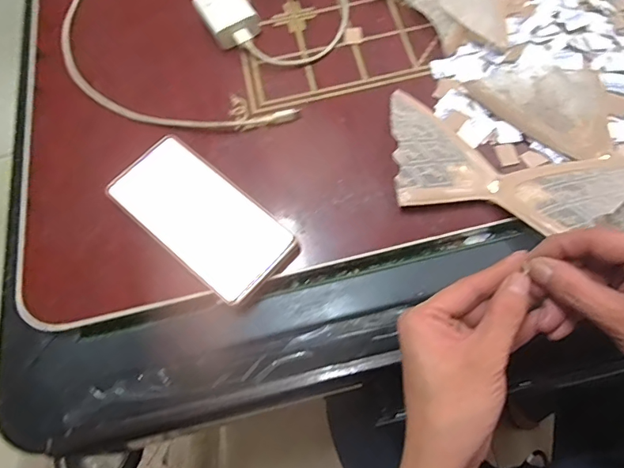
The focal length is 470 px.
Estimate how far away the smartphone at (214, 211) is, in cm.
40.5
